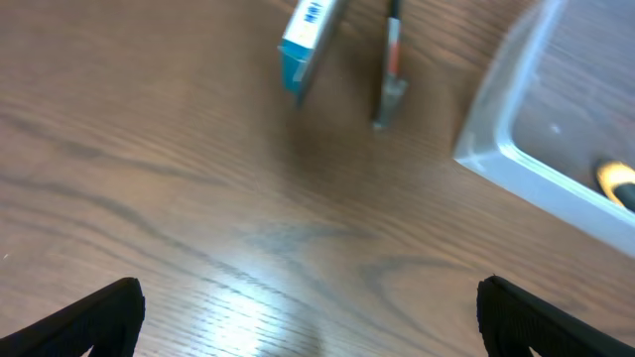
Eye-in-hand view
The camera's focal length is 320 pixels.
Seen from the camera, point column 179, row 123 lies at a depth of 0.303 m.
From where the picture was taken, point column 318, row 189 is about 0.305 m away.
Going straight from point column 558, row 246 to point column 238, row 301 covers 0.312 m.
